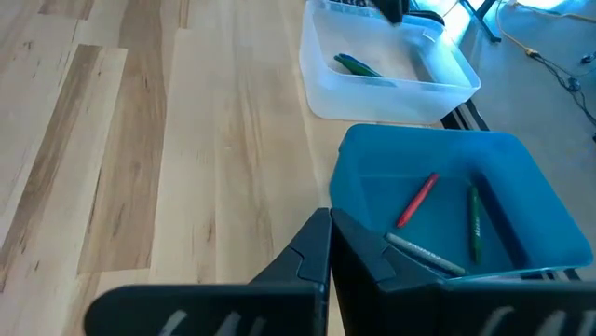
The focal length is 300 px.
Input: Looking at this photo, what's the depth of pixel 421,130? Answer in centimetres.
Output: Estimated at 26.0 centimetres.
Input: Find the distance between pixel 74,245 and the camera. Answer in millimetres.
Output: It's 205 millimetres away.
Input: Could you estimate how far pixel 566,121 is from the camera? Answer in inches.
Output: Maybe 85.7 inches.
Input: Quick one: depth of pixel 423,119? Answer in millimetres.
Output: Around 359 millimetres.
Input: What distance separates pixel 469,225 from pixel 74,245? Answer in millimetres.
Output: Roughly 334 millimetres in a straight line.
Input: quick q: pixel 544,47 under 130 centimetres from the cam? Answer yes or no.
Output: no
